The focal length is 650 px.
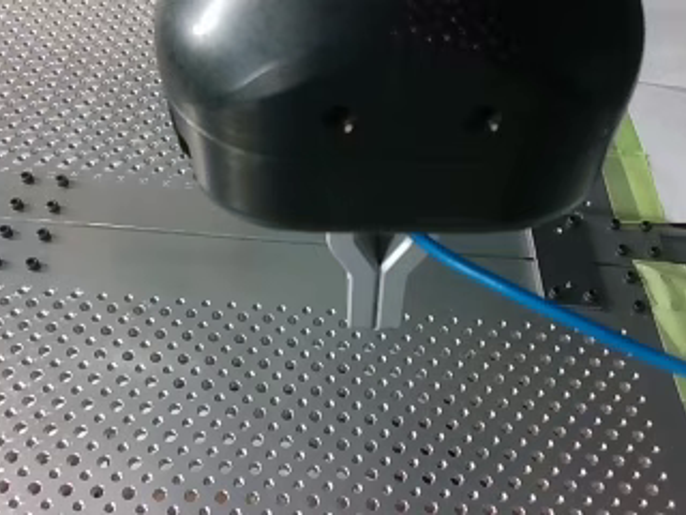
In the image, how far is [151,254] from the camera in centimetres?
53.4

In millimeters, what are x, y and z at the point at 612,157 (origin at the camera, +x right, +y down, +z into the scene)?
(270, -100, 667)

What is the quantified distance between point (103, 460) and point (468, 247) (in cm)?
34.0

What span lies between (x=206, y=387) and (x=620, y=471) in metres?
0.303

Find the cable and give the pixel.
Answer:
(594, 331)

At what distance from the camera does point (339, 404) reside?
47.2 cm

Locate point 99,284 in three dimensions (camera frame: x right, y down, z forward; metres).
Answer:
(-0.192, 0.021, 0.512)

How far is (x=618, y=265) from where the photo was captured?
0.583 meters

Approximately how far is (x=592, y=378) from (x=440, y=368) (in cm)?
12.0

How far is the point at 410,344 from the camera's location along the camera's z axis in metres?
0.510

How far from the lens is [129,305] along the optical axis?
50.2cm

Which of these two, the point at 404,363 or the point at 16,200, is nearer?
the point at 404,363

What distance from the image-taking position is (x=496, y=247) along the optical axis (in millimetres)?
580

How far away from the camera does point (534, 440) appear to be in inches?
18.61

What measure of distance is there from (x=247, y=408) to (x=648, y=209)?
1.390 feet

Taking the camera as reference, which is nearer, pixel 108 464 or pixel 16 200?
pixel 108 464

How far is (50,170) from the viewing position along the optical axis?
57.6 cm

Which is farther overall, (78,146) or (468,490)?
(78,146)
